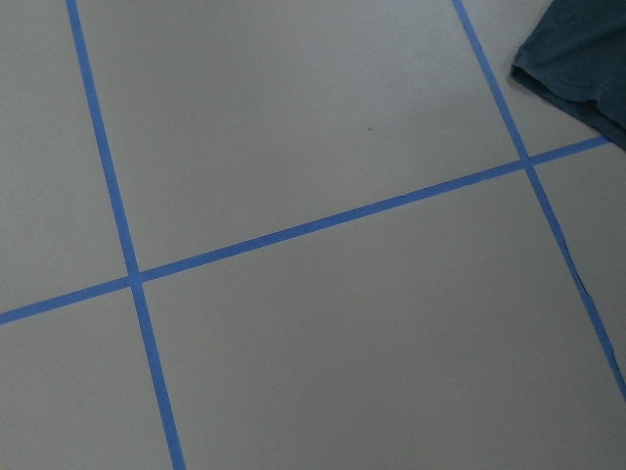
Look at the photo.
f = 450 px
The camera is separated from the point at (89, 183) by 43.8 centimeters.
The point at (178, 418) lies at roughly 39.8 centimeters from the camera.
The segment joining the point at (598, 391) and the point at (178, 418) has a length of 38.4 centimeters.
Seen from the camera, the point at (570, 106) lies at a depth of 48.0 centimeters.
The estimated distance from the point at (201, 164) to the point at (590, 170) is 39.6 centimeters.
From the lens, the point at (201, 164) is about 44.8 centimeters away.
